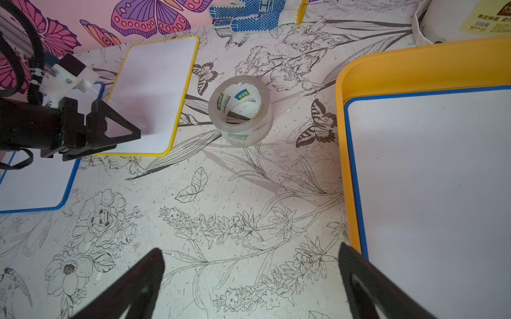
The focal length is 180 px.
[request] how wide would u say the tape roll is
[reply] approximately 10 cm
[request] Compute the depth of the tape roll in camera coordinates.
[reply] approximately 33 cm
